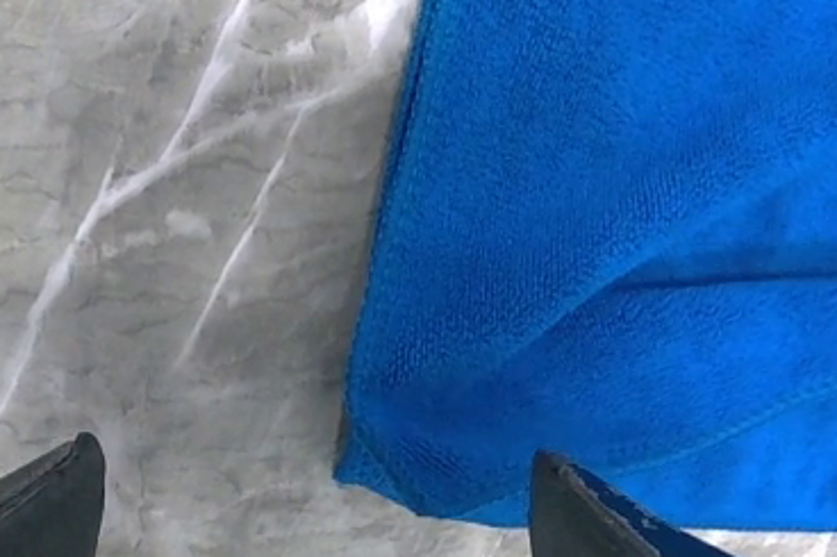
What's the fingertip-to-target distance if the target is the blue towel at (728, 230) (cm)? Reply in plain English. -> My estimate: 12.4 cm.
